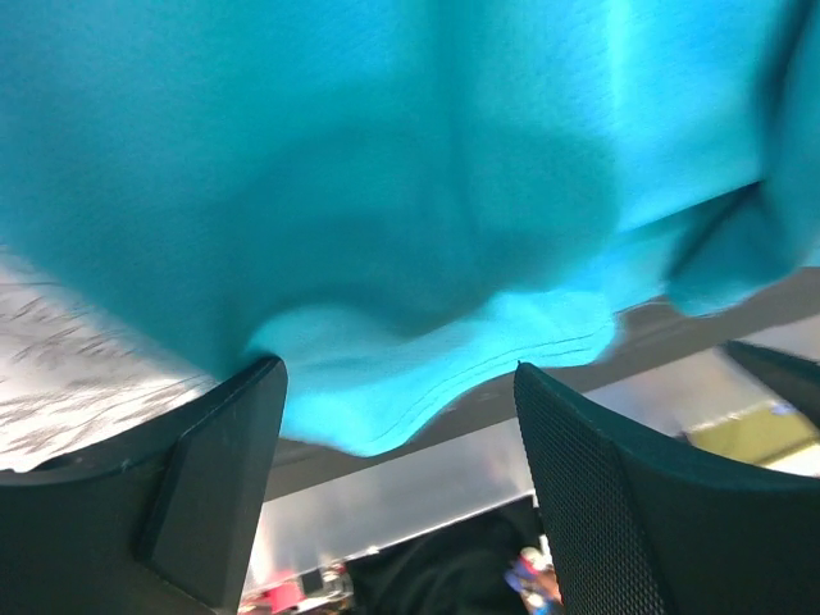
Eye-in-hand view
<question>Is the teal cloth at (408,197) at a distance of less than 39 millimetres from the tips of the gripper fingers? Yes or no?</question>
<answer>no</answer>
